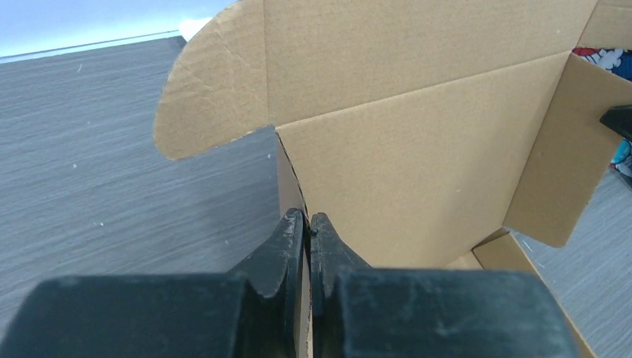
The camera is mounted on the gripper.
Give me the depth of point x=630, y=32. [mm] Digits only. 249
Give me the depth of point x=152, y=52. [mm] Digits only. 441
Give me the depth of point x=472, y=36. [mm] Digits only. 191
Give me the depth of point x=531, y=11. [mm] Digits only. 206
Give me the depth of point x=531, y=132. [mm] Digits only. 290
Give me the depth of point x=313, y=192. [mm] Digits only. 186
